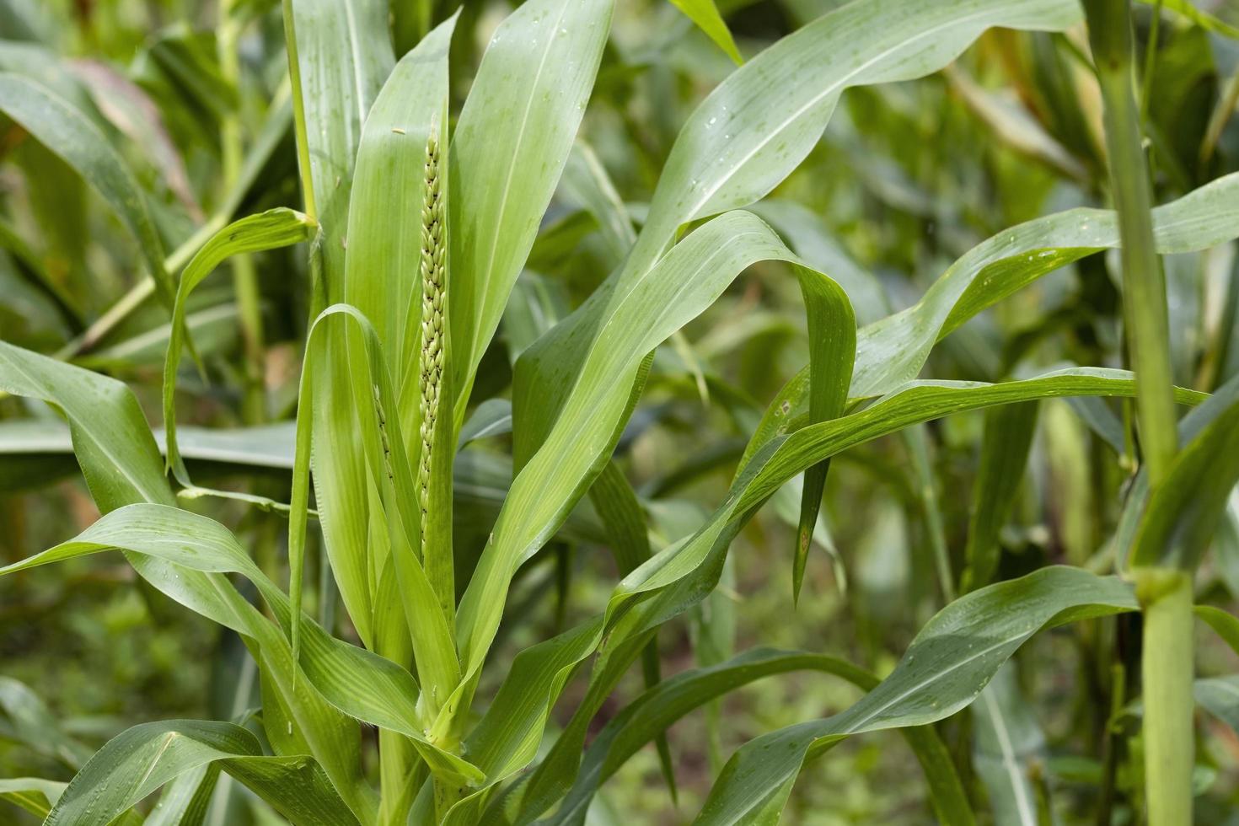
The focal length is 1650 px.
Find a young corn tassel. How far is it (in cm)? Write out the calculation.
Position in the image: (429, 326)
Edge pixels: (421, 541), (432, 132)
Apparent size = √((432 − 421)² + (541 − 132)²) = 409 px
Physical size ≈ 23.5 cm
Distance from the camera = focal length × physical size ÷ apparent size = 1650 × 23.5 ÷ 409 = 94.8 cm
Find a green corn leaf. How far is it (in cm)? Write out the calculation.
Position in the image: (403, 298)
Edge pixels: (403, 61), (437, 690)
Apparent size = √((437 − 403)² + (690 − 61)²) = 630 px
Physical size ≈ 39.9 cm
Distance from the camera = focal length × physical size ÷ apparent size = 1650 × 39.9 ÷ 630 = 104.5 cm
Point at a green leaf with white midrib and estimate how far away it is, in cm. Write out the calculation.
Position in the image: (603, 405)
Edge pixels: (458, 639), (736, 211)
Apparent size = √((736 − 458)² + (639 − 211)²) = 510 px
Physical size ≈ 29.9 cm
Distance from the camera = focal length × physical size ÷ apparent size = 1650 × 29.9 ÷ 510 = 96.7 cm
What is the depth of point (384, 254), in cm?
104.4
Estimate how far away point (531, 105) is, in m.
1.05
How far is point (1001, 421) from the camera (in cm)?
131.4
